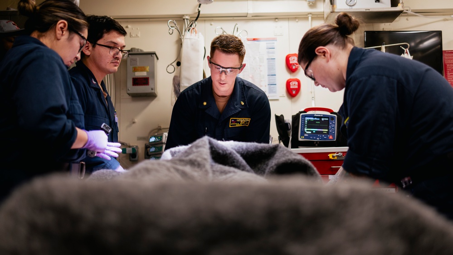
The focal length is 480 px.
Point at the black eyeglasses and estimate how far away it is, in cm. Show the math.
Position in the image: (114, 51)
Opposite edges: (93, 43), (127, 55)
Size in pixels = √((127 - 93)² + (55 - 43)²) = 36 px
True size ≈ 18.4 cm
Distance from the camera = focal length × true size / size in pixels = 480 × 18.4 / 36 = 245.3 cm
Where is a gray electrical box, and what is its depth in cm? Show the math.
Position in the image: (142, 74)
Opposite edges: (141, 96), (142, 51)
Size in pixels = √((142 - 141)² + (96 - 51)²) = 45 px
True size ≈ 33.8 cm
Distance from the camera = focal length × true size / size in pixels = 480 × 33.8 / 45 = 360.5 cm
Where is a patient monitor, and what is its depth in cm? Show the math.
Position in the image: (316, 129)
Opposite edges: (292, 128), (339, 129)
Size in pixels = √((339 - 292)² + (129 - 128)²) = 47 px
True size ≈ 28.4 cm
Distance from the camera = focal length × true size / size in pixels = 480 × 28.4 / 47 = 290.0 cm
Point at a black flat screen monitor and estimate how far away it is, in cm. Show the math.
Position in the image: (416, 42)
Opposite edges: (364, 34), (442, 53)
Size in pixels = √((442 - 364)² + (53 - 34)²) = 80 px
True size ≈ 60.7 cm
Distance from the camera = focal length × true size / size in pixels = 480 × 60.7 / 80 = 364.2 cm
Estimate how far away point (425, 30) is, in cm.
367.0
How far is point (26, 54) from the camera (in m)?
1.757
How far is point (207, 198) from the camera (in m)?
1.117
